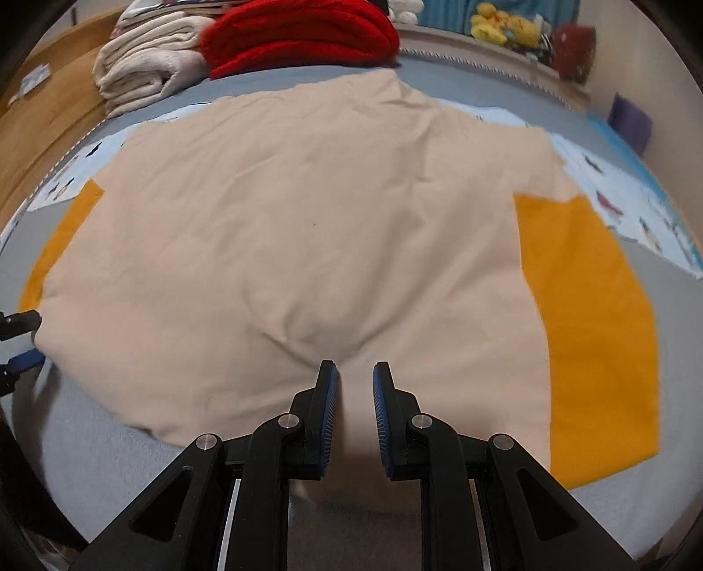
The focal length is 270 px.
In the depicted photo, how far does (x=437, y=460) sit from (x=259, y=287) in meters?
0.120

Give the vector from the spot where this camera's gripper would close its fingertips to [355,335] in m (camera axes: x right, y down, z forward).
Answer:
(0.000, -0.017, 0.006)

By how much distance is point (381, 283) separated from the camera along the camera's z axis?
142 mm

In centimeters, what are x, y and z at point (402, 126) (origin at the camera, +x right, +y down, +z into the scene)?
(4.0, -13.7, 18.4)

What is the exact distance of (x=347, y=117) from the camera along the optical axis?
0.622 feet

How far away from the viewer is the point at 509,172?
0.581 feet

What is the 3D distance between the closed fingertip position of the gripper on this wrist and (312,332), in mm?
29

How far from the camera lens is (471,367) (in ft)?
0.421

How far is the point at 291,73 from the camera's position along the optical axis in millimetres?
506

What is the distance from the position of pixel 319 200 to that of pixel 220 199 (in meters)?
0.072

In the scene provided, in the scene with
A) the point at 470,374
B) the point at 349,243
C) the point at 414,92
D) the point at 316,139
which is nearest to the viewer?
the point at 470,374

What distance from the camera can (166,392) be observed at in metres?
0.118

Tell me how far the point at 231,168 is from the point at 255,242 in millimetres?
77

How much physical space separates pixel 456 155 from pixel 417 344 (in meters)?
0.147

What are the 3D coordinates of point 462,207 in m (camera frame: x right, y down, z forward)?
(0.068, -0.056, 0.151)

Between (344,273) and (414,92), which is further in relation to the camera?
(414,92)

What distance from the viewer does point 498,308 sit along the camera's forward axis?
14.0 centimetres

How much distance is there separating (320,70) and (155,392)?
758 mm

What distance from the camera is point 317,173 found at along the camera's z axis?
16.5 centimetres

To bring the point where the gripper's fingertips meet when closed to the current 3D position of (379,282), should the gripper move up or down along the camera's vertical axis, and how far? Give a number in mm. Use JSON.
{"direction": "up", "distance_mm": 44}

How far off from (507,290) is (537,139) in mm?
225

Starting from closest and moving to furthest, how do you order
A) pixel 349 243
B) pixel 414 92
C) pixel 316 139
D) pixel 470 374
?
1. pixel 470 374
2. pixel 349 243
3. pixel 316 139
4. pixel 414 92

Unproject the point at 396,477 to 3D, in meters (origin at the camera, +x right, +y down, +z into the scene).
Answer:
(0.013, 0.054, 0.068)

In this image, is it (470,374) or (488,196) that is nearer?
(470,374)

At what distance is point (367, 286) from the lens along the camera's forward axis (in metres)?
0.141

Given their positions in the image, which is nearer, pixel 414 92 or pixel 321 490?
pixel 321 490

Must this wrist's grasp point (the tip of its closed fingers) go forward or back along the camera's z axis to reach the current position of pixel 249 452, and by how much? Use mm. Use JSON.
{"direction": "back", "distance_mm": 65}
